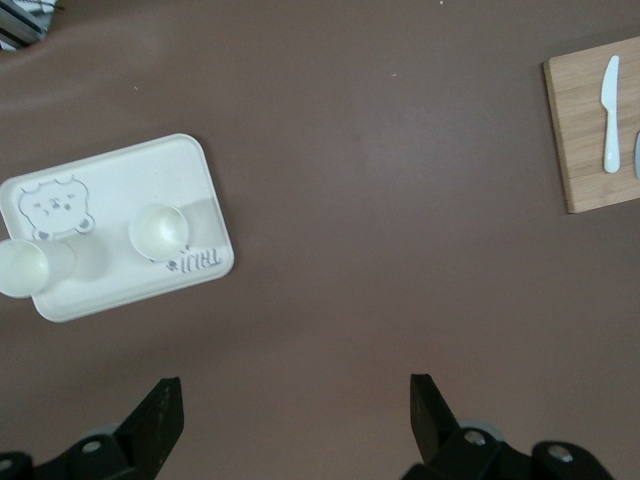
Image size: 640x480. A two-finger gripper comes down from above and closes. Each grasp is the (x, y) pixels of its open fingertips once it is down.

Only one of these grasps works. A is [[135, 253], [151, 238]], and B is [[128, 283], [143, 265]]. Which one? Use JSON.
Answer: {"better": "A", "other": "misses"}

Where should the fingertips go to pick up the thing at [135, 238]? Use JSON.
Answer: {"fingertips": [[135, 254], [150, 237]]}

